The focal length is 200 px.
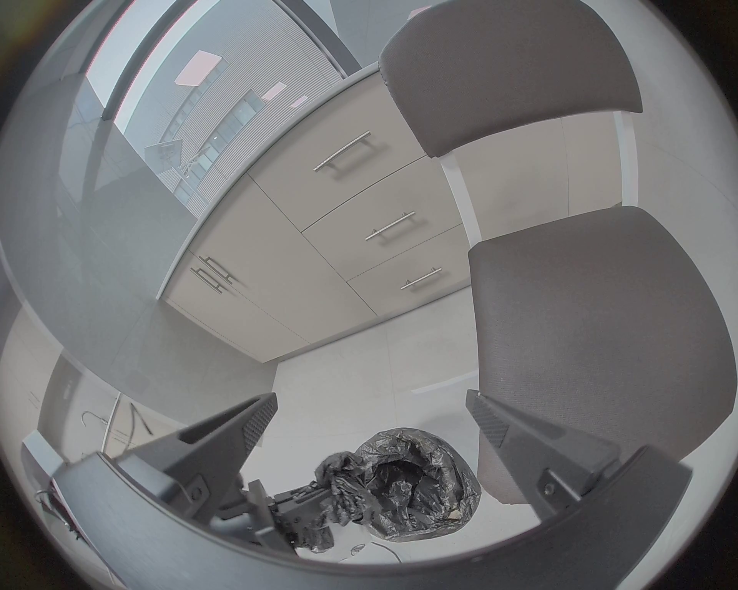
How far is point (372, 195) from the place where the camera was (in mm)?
474

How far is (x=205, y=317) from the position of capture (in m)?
0.775

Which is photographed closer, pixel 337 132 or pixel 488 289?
pixel 488 289

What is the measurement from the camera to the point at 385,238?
56.5 cm

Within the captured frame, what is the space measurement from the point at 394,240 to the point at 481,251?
0.302 meters

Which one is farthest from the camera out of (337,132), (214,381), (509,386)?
(214,381)

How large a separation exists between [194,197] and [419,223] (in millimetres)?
1135

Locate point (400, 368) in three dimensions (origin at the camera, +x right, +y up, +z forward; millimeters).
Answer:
(122, -281, 732)

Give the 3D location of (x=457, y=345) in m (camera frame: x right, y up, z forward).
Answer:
(0.318, -0.178, 0.664)

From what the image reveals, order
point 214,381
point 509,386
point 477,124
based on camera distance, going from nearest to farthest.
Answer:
point 509,386, point 477,124, point 214,381

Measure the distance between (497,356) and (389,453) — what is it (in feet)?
1.030

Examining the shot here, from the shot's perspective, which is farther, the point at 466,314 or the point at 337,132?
the point at 466,314

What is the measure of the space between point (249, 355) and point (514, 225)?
137.0 centimetres

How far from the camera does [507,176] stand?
1.386 ft

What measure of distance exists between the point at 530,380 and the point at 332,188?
1.727 feet

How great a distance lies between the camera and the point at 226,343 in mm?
921

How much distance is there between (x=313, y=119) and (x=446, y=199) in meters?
0.382

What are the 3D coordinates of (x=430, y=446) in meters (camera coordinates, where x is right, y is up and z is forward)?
(0.118, -0.289, 0.314)

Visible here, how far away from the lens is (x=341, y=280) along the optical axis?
667mm

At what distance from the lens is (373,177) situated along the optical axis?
44.1 centimetres

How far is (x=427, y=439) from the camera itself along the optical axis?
1.084 feet

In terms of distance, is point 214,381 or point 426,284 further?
point 214,381

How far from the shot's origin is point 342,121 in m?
0.346
